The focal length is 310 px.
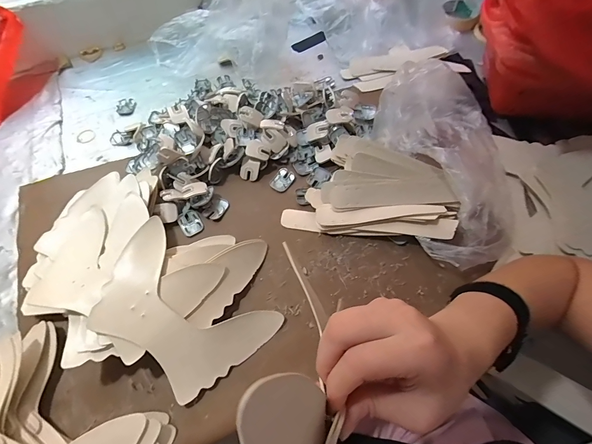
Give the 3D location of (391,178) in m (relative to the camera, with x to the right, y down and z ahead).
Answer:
(0.144, -0.066, 0.476)

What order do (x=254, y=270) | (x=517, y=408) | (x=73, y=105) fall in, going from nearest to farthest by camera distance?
(x=254, y=270) → (x=517, y=408) → (x=73, y=105)

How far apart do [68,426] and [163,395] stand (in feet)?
0.348

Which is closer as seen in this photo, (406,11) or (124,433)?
(124,433)

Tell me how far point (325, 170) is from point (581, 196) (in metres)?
0.384

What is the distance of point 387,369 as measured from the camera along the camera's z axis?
191 mm

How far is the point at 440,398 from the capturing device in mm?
201

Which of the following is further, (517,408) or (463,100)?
(517,408)

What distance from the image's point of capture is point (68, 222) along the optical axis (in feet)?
1.421

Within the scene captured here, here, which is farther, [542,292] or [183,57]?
[183,57]

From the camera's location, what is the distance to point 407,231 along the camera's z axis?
441 millimetres

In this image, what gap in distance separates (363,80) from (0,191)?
26.93 inches

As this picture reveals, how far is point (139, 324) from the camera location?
1.185ft

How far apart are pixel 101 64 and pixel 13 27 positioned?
144 mm

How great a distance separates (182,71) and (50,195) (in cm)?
34.2

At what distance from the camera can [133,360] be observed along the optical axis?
35.4cm

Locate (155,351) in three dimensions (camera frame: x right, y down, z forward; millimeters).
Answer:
(-161, 148, 361)

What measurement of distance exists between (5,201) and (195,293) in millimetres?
396

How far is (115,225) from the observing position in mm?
426

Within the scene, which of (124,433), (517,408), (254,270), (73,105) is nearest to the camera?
(124,433)

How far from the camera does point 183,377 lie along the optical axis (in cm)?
36.5

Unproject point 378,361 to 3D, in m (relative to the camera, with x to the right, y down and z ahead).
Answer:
(0.050, 0.085, 0.191)

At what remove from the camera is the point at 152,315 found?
1.204 feet
